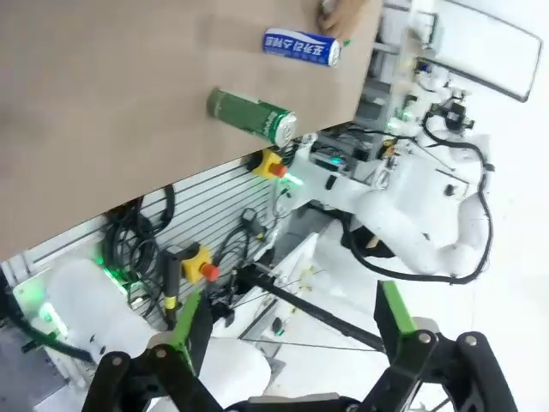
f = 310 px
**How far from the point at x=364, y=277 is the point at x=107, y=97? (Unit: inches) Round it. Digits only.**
153

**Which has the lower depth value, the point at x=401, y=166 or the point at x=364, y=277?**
point at x=401, y=166

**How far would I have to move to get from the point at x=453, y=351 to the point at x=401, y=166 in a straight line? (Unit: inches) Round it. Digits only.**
134

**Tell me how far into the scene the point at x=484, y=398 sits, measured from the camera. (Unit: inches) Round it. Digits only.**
3

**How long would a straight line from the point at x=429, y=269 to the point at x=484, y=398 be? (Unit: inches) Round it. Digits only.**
36

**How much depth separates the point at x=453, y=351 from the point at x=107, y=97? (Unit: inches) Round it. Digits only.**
8

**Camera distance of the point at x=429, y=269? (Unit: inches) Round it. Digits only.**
35

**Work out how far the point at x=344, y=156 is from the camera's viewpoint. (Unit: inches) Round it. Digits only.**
114

